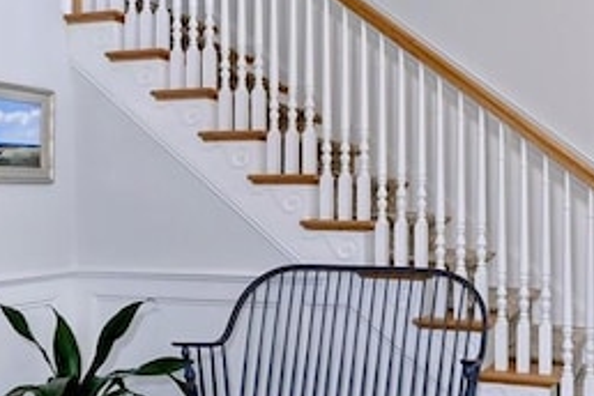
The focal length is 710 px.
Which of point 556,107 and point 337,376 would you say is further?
point 556,107

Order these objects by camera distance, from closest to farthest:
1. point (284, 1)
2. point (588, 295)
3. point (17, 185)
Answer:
point (588, 295) → point (17, 185) → point (284, 1)

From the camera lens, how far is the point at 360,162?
2977 mm

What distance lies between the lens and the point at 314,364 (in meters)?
2.93

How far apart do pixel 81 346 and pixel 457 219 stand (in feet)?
6.45

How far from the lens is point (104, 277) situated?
11.7ft

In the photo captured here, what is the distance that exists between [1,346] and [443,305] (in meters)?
1.89

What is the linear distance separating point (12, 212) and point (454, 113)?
2.03 meters

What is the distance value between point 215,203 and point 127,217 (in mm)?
482

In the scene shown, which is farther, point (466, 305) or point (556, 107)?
point (556, 107)

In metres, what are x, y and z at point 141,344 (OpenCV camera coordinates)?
(-0.69, 0.68, 3.45)

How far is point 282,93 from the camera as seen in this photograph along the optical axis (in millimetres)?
3859

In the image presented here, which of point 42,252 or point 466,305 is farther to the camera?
point 42,252

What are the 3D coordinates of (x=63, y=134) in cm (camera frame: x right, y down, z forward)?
(-106, -30, 360)

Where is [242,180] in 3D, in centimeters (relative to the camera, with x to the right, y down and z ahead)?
(-22, -7, 322)

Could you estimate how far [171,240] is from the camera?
134 inches

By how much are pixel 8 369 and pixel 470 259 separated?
6.70ft

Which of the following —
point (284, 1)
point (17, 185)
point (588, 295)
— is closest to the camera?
point (588, 295)

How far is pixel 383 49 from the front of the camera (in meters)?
3.00

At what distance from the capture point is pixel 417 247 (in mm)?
2806

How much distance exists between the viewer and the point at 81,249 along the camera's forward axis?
3.63 m

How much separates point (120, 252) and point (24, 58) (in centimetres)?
95

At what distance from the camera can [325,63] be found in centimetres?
304
